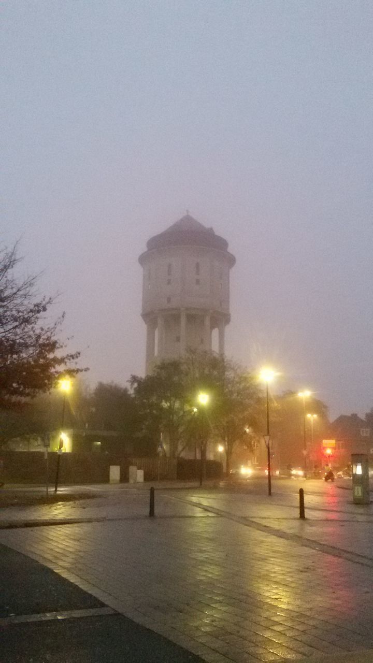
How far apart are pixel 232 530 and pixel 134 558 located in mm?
4927

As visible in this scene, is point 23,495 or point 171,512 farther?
point 23,495

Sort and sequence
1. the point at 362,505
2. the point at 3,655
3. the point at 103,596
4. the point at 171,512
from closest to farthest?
the point at 3,655 < the point at 103,596 < the point at 171,512 < the point at 362,505

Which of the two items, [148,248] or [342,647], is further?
[148,248]

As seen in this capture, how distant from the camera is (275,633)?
6676mm

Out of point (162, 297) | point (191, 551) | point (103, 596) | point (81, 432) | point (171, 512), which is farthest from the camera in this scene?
point (162, 297)

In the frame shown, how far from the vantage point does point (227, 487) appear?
37.4m

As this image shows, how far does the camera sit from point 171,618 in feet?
23.9

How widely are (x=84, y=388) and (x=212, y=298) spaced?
819 inches

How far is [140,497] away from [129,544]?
1416 cm

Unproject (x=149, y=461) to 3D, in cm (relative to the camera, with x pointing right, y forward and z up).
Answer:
(-287, 4978, -1005)

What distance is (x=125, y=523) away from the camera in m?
16.0

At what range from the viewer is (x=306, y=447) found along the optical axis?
6731cm

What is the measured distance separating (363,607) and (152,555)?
4553 millimetres

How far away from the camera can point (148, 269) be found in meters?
75.2

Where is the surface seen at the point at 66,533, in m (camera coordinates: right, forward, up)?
(-2.63, 14.02, -4.41)

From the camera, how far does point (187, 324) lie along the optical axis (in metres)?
72.9

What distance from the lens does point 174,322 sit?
73062mm

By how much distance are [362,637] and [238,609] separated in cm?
161

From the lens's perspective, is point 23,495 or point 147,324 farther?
point 147,324

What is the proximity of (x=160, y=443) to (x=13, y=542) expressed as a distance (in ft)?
84.3

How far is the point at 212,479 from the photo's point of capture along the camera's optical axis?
50594 mm

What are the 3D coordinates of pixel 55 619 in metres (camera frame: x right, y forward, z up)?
(-1.44, 7.09, -3.17)
